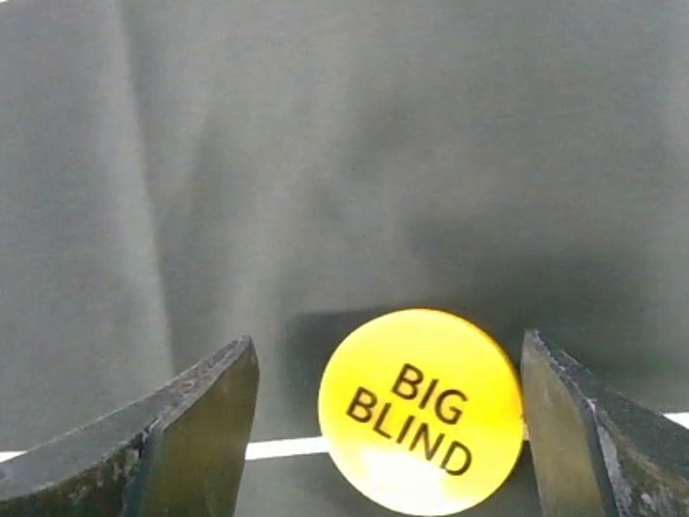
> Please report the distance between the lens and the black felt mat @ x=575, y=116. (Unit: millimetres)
~142 mm
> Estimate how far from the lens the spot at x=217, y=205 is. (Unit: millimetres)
~175 mm
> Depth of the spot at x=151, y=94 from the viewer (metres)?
~0.18 m
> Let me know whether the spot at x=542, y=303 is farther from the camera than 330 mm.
No
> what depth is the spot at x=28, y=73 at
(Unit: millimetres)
~193 mm
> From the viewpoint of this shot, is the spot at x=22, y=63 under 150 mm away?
No
